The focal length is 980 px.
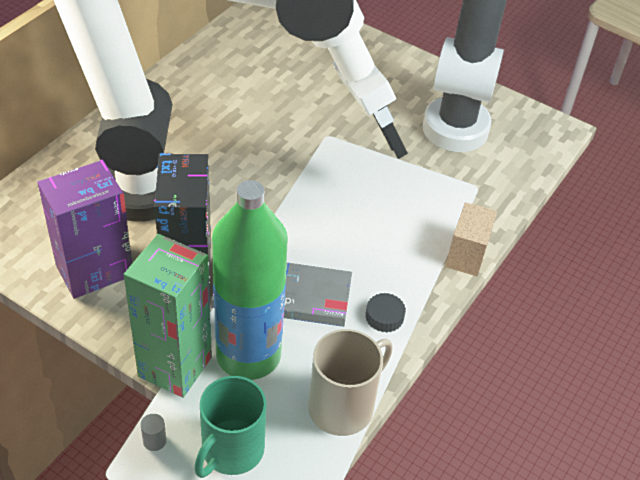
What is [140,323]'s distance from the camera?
117.3cm

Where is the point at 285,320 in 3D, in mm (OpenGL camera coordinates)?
(-48, -111, -1347)

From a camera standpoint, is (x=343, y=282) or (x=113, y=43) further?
(x=343, y=282)

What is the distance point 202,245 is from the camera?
1.304m

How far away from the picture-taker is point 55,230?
1270 mm

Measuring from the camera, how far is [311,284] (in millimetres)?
1366

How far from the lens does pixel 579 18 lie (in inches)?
127.47

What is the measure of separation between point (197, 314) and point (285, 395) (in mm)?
173

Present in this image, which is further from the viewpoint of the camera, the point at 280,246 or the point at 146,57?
the point at 146,57

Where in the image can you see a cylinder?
(153, 432)

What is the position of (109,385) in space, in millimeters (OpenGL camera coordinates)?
(-457, -316, -2119)

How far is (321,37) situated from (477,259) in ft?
1.308

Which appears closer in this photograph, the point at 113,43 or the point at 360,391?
the point at 360,391

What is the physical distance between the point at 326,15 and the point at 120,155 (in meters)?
0.366

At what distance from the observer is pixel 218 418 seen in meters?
1.219

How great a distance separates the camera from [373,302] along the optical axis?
135.2cm

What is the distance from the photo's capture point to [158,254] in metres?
1.137

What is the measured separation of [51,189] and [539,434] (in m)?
1.339
